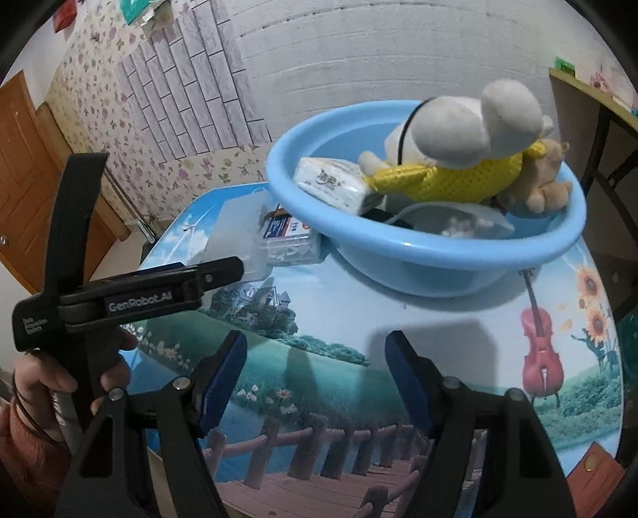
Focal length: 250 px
is the spot at pixel [330, 313] behind the spot at pixel [361, 167] depth-wise
True or false? True.
Work out whether the spot at pixel [311, 464] or the spot at pixel [524, 297] is the more distant one. The spot at pixel [524, 297].
Which is closer to the camera if you compare the spot at pixel [424, 375] and the spot at pixel [320, 93]? The spot at pixel [424, 375].
Camera distance of the spot at pixel [487, 300]? Measure in cm. ~16 cm.
Now find how far the spot at pixel [330, 313] is from the spot at pixel [320, 93]. Measure in cm. ~65 cm.
Measure the straight-line distance from the spot at pixel [487, 300] to the spot at pixel [311, 464]. Measure in cm. ~17 cm.
